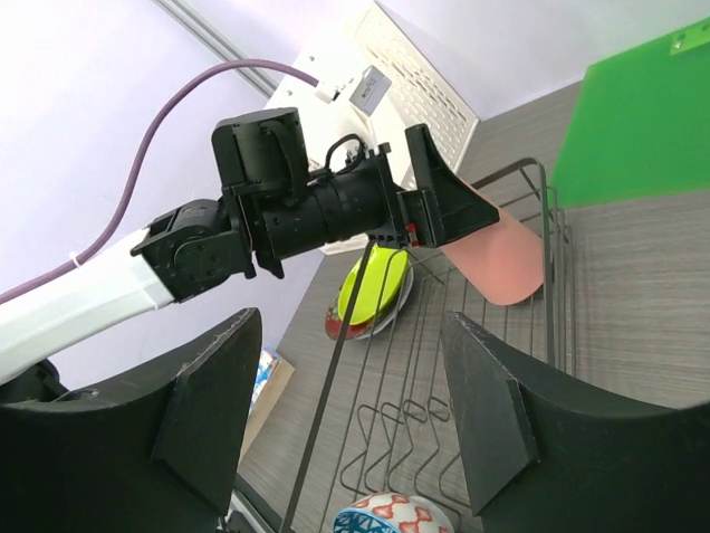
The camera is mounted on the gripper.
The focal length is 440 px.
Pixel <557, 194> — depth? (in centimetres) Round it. Approximately 52 cm.
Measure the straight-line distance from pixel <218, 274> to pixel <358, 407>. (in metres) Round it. Roughly 0.33 m in a straight line.
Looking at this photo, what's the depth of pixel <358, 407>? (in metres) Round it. The camera is 0.59 m from pixel <358, 407>.
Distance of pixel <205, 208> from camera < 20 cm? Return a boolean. False
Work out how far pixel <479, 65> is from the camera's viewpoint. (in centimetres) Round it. Maybe 68 cm.
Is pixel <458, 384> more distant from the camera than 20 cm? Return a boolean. False
